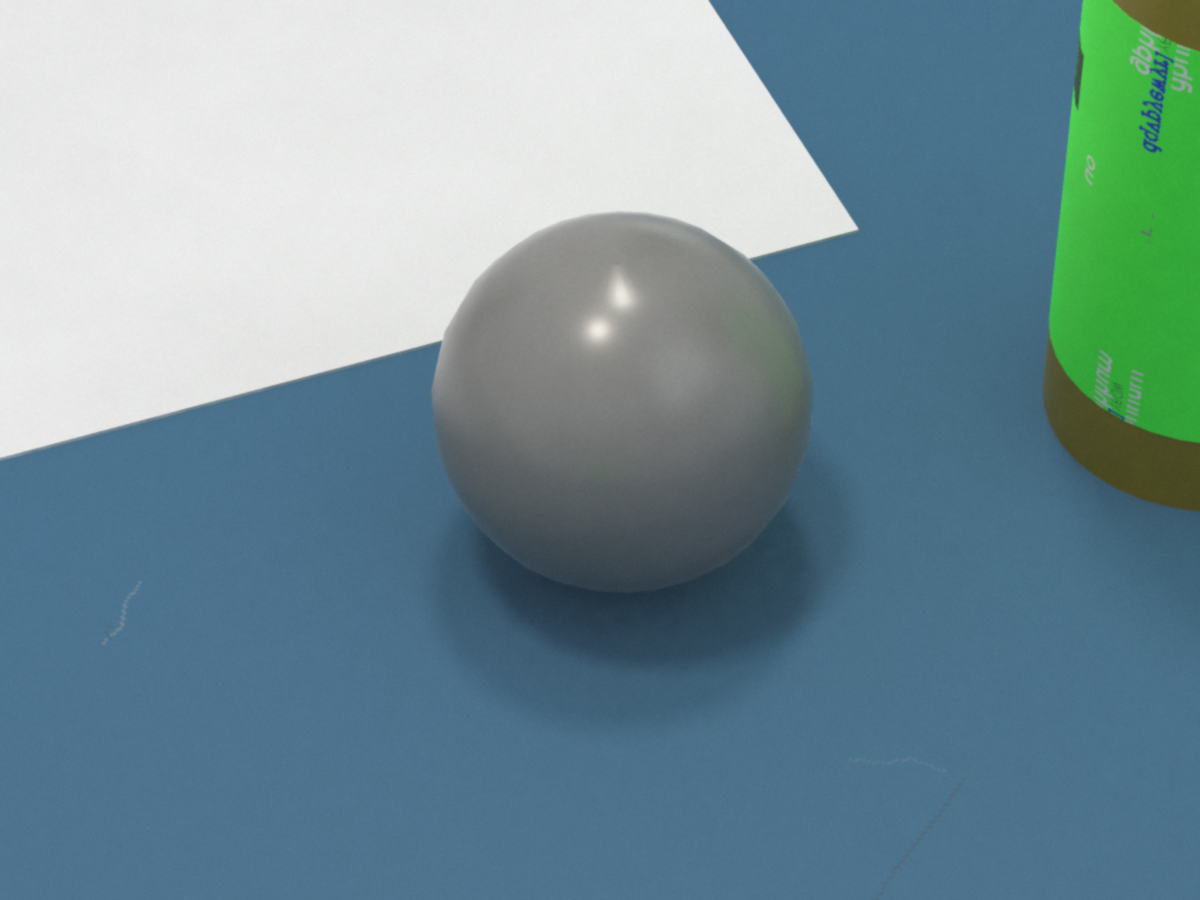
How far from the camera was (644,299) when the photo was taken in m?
0.380

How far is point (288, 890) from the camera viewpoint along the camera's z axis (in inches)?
14.92

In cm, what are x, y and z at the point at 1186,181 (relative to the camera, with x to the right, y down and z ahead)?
(8.2, -3.8, 38.0)

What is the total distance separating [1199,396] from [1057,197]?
8.1 cm

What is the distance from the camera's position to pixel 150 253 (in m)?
0.475

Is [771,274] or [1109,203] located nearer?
[1109,203]

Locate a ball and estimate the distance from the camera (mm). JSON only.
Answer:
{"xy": [622, 402], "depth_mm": 376}

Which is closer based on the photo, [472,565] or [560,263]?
[560,263]

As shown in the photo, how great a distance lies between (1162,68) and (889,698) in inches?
3.91

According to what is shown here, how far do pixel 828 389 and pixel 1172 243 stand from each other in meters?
0.075

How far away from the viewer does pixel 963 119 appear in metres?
0.494

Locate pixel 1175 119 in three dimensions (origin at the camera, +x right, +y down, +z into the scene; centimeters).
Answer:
(7.9, -4.6, 37.4)

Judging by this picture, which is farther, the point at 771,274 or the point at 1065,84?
the point at 1065,84

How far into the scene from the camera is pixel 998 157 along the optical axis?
48.6 cm

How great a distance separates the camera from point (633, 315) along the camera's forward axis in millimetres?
379

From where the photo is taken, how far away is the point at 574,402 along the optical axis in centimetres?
37.7

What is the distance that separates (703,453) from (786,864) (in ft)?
0.192

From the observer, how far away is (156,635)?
1.356 ft
